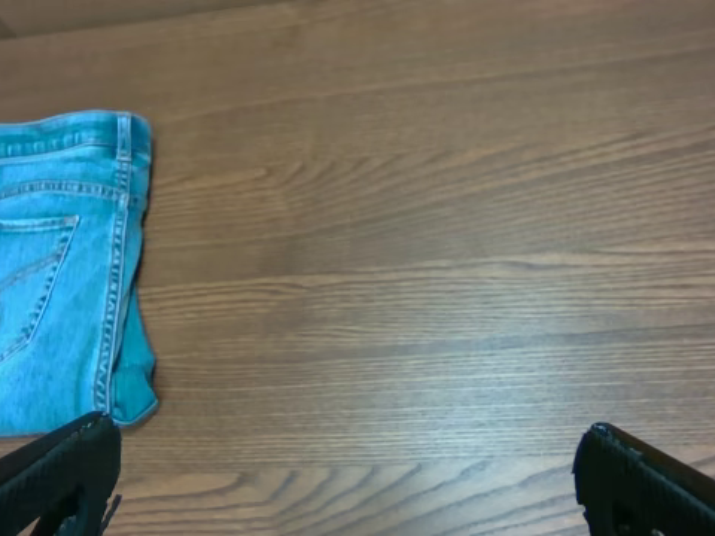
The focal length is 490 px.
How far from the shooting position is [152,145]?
0.512m

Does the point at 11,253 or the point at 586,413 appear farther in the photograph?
the point at 11,253

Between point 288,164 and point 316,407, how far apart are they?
0.240m

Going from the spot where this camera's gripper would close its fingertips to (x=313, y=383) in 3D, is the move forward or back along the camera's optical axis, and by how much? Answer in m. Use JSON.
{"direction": "forward", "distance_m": 0.291}

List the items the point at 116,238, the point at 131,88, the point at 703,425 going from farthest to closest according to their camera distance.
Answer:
the point at 131,88 > the point at 116,238 > the point at 703,425

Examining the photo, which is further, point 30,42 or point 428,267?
point 30,42

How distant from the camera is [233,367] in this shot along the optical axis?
1.307 ft

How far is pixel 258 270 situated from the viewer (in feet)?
1.427

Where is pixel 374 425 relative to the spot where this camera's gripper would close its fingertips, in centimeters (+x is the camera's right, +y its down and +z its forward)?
(1.5, 8.6, 27.4)

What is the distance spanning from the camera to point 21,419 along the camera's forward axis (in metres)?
0.365

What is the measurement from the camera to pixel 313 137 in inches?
19.52

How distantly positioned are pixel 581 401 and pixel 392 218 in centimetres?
21.6

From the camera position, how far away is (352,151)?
48.4cm

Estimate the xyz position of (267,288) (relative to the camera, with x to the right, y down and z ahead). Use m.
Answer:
(-0.080, 0.018, 0.427)

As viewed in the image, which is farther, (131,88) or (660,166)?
(131,88)

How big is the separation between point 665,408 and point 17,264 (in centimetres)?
54.2

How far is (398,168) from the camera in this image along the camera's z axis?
0.469 metres

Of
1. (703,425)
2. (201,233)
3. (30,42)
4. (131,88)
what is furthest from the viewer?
(30,42)

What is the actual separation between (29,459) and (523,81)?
533mm

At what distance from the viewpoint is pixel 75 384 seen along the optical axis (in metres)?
0.367

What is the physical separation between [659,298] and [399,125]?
0.923 feet

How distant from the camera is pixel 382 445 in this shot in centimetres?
36.2

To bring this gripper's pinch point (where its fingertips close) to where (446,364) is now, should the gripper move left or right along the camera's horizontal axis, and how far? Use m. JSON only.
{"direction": "right", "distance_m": 0.072}

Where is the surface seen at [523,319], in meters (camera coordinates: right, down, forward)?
(0.135, 0.042, 0.394)

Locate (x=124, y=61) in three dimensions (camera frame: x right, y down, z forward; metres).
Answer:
(-0.280, -0.247, 0.573)

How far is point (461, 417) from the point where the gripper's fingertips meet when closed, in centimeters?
29.3

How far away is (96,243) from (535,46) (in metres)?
0.483
